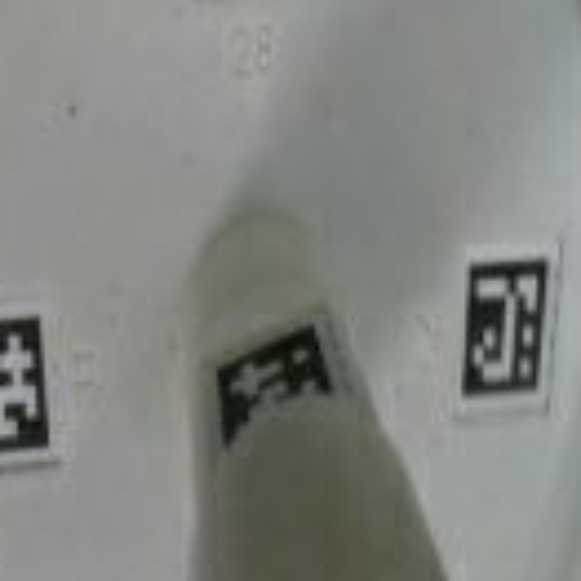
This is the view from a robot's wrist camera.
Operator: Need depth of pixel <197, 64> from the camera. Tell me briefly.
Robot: 157mm or so.
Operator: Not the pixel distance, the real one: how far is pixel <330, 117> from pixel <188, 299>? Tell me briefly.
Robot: Approximately 41mm.
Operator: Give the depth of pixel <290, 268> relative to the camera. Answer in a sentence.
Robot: Its depth is about 157mm.
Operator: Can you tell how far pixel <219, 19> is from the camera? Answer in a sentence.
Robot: That's 156mm.
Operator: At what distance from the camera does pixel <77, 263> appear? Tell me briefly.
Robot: 160mm, roughly.
